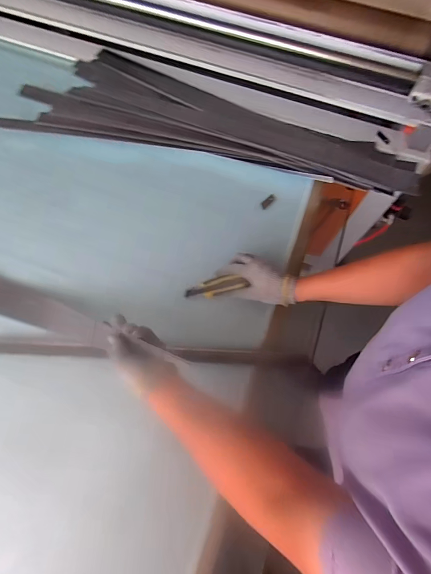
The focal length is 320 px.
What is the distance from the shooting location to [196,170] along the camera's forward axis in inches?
31.04

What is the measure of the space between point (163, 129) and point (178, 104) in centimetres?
11.6

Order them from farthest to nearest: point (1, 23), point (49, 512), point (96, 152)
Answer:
point (1, 23) > point (96, 152) > point (49, 512)

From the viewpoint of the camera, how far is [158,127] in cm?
77.3

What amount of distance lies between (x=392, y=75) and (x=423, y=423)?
2.515 feet

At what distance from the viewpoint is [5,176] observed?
731mm

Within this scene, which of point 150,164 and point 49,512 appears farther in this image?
point 150,164

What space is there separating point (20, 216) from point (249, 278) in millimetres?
515

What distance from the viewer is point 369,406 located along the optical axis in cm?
29.8

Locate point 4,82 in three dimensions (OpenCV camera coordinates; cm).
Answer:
(-57.3, -55.6, 87.0)

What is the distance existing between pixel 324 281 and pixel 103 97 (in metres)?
0.711

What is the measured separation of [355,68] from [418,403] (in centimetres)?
75.5

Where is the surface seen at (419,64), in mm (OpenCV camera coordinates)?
(449, -489, 702)

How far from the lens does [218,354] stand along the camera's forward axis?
590mm

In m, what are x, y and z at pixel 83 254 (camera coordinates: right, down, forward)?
(-0.284, -0.070, 0.687)

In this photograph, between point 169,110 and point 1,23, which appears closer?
point 169,110

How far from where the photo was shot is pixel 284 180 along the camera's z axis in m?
0.787

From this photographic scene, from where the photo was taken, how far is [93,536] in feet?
1.688

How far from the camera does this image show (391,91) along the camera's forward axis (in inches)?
28.17

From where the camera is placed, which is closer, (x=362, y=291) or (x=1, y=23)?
(x=362, y=291)

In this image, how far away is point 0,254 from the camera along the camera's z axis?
66.3 cm

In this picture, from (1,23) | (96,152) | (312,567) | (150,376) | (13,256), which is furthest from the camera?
(1,23)

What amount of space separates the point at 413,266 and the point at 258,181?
1.425 ft
